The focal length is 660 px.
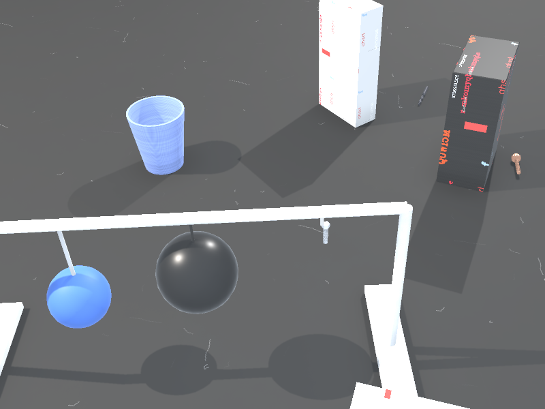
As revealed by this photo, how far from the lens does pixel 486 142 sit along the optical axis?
0.80 metres

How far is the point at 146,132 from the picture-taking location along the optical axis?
0.85 metres

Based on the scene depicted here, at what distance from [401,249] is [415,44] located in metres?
0.70

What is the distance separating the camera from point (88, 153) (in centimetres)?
95.3

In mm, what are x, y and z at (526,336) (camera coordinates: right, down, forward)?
(259, 134, 670)

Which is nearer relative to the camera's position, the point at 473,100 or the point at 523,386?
the point at 523,386

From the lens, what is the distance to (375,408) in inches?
15.10

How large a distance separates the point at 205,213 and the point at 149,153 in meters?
0.36

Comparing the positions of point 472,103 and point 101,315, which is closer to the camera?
point 101,315

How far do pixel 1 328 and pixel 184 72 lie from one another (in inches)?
22.86

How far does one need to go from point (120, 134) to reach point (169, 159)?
0.14 metres

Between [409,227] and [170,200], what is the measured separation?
39.8cm

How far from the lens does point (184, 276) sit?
54.7 centimetres

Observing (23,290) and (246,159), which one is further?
(246,159)

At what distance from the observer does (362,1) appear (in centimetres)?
89.0

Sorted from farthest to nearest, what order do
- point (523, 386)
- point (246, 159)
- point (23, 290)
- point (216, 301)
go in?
point (246, 159) → point (23, 290) → point (523, 386) → point (216, 301)

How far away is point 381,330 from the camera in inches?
26.29

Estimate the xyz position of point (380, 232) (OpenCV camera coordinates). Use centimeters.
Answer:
(13.1, 3.4, 79.8)

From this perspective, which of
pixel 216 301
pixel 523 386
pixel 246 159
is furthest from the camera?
pixel 246 159

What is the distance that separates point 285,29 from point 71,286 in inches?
31.65

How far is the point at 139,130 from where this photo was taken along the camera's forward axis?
0.85 meters

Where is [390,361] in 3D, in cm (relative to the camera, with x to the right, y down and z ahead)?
(11.4, 15.3, 63.9)

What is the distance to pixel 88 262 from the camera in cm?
77.9
